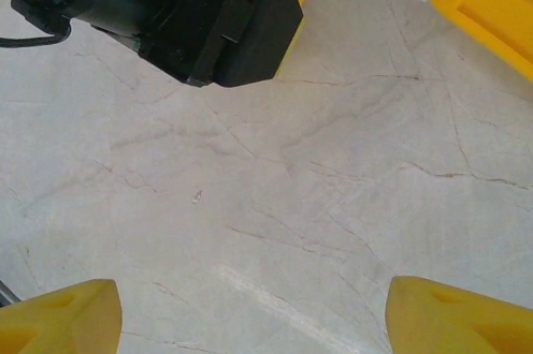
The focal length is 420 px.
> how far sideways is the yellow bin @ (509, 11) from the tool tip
Roughly 10.7 cm to the right for the yellow bin @ (509, 11).
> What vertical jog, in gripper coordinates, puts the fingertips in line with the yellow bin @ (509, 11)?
The TCP, moving up or down in the tool frame to center on the yellow bin @ (509, 11), needs to go 4.4 cm up.
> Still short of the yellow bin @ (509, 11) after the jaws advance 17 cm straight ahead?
No
